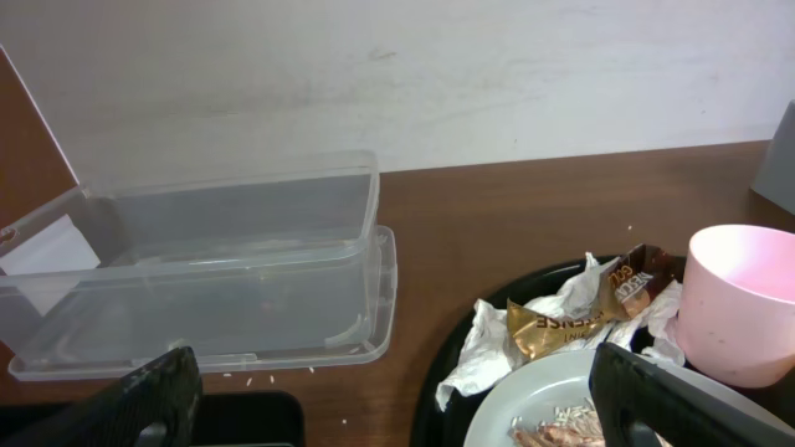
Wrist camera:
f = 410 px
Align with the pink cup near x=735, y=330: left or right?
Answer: right
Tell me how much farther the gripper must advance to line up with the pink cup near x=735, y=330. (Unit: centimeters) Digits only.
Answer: 12
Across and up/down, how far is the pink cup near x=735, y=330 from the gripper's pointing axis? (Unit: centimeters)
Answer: 20 to the right; 9 down
